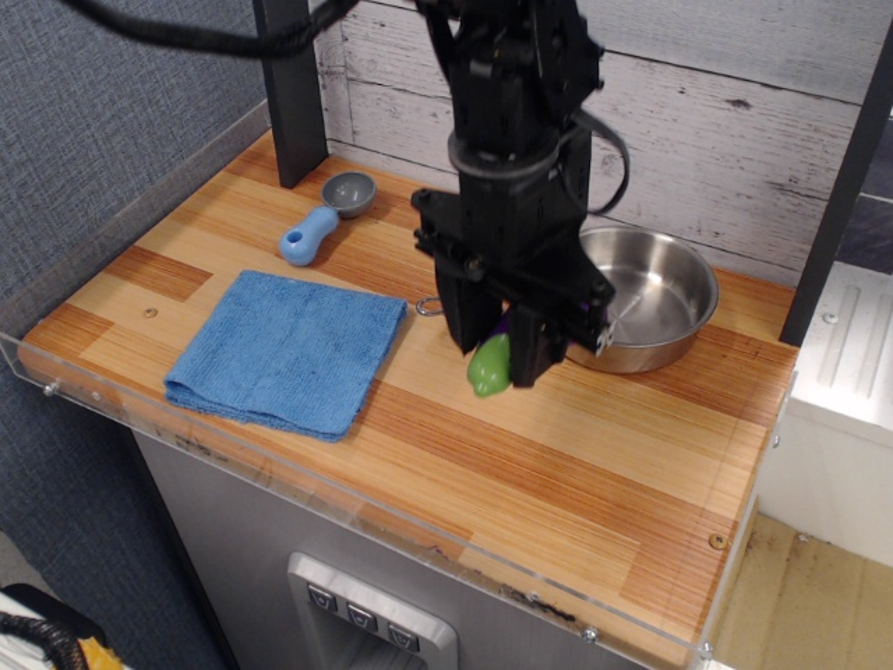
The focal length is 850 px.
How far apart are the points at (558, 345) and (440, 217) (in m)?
0.076
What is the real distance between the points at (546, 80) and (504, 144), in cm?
3.0
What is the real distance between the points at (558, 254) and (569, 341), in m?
0.048
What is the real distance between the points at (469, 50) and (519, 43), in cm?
1.7
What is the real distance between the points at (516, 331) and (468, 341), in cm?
4.7
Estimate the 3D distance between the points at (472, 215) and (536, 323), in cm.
4.8
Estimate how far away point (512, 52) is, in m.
0.279
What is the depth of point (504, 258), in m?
0.324
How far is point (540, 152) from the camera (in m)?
0.296
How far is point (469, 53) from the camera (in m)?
0.281
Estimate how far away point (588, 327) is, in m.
0.323
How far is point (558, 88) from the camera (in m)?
0.276
